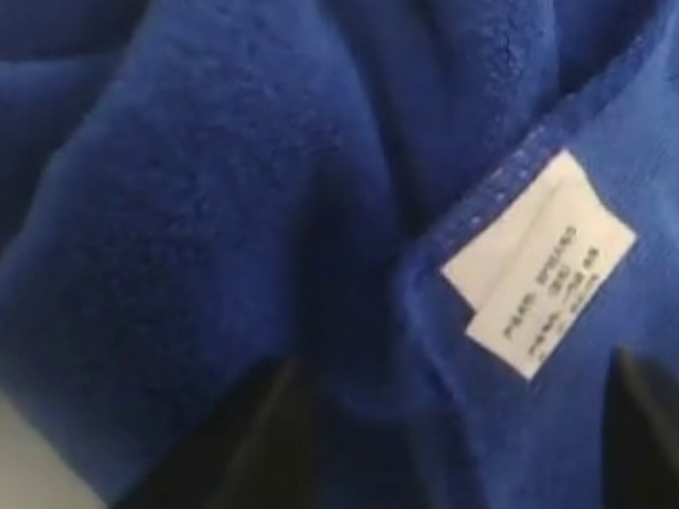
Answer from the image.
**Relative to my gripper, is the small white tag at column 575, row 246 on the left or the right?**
For alignment with the small white tag at column 575, row 246, the direction of travel is right.

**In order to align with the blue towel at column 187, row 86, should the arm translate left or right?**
For alignment with the blue towel at column 187, row 86, the direction of travel is left.

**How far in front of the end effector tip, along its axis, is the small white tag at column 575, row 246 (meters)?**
The remaining forward travel before the fingers are even with the small white tag at column 575, row 246 is 0.035 m.

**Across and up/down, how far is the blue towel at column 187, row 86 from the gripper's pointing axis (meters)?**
The in-plane displacement from the gripper axis to the blue towel at column 187, row 86 amounts to 0.033 m left and 0.036 m up.

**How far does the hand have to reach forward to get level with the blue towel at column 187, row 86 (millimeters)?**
Measured along the approach axis, the fingertips are short of the blue towel at column 187, row 86 by 20 mm.

